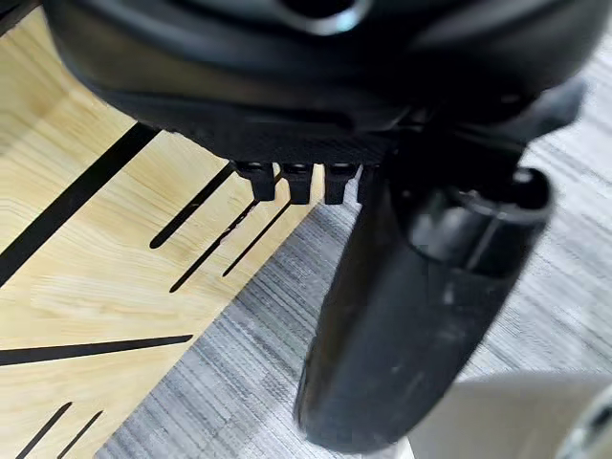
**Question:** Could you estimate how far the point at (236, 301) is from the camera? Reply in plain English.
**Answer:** The point at (236, 301) is at a depth of 0.639 m.

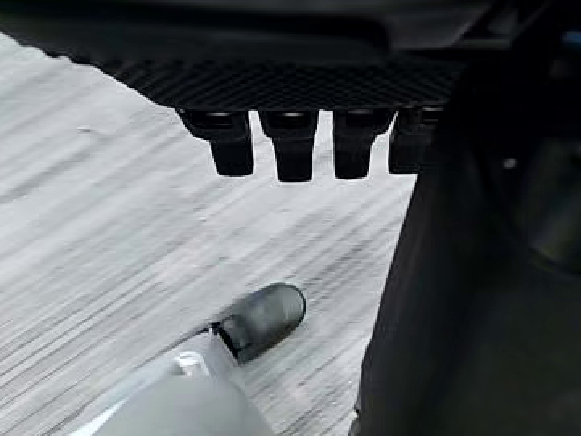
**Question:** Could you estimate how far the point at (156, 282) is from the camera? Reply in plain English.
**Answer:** The point at (156, 282) is at a depth of 0.633 m.

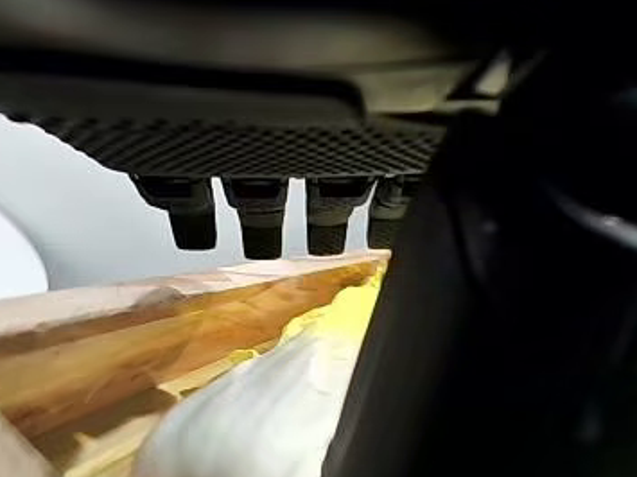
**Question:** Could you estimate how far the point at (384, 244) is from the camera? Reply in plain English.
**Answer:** The point at (384, 244) is at a depth of 0.135 m.

